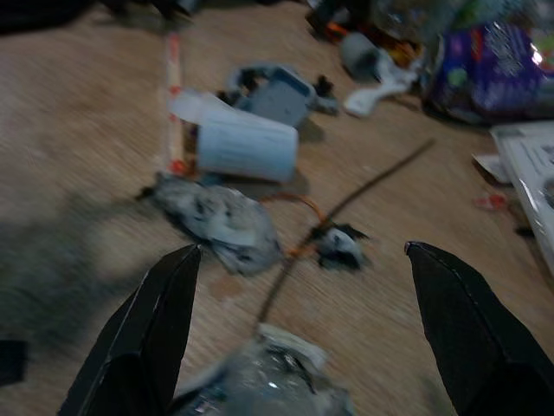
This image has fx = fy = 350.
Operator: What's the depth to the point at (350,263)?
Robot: 196 mm.
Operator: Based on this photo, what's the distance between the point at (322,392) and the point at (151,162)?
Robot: 194 mm.
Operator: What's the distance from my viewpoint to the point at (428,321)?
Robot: 94 mm.
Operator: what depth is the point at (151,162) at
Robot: 259 mm.
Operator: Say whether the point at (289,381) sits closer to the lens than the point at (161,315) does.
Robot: Nope.
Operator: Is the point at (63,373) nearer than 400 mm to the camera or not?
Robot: Yep.
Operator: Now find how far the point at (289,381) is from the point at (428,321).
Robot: 74 mm.
